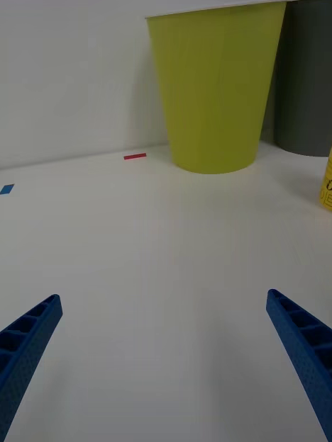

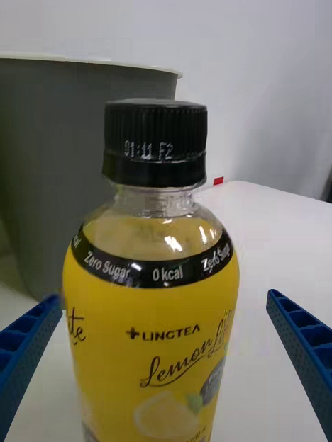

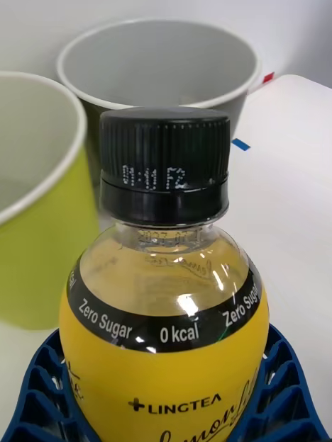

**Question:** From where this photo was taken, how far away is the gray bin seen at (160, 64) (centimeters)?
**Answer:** The camera is 37.3 cm from the gray bin seen at (160, 64).

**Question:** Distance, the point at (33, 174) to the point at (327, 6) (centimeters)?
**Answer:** Close to 77.2 cm.

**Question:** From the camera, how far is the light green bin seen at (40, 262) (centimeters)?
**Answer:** 22.6 cm or so.

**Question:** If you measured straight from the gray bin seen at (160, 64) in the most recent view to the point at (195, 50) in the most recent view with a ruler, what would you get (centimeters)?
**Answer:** roughly 4.9 cm

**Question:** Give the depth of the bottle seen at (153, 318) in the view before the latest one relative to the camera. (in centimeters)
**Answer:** I'd estimate 7.4 cm.

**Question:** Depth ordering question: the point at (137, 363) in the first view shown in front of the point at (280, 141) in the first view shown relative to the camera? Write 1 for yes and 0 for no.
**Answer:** 1

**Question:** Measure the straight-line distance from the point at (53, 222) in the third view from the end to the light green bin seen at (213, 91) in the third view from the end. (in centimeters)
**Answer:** Around 29.6 cm, point to point.

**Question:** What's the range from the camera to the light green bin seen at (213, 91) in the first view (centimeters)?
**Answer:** Looks like 39.0 cm.

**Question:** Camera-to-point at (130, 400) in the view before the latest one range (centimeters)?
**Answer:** Around 8.9 cm.

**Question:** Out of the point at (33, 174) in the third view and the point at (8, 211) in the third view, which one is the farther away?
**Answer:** The point at (33, 174) in the third view, it's more distant.

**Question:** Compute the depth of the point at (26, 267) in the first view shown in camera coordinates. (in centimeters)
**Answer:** Approximately 33.1 cm.

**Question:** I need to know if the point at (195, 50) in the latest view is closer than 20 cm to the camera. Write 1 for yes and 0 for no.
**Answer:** 0

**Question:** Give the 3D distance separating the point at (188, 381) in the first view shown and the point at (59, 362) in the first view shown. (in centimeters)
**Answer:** Roughly 10.3 cm.

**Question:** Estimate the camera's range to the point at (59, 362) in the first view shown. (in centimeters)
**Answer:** Around 22.1 cm.

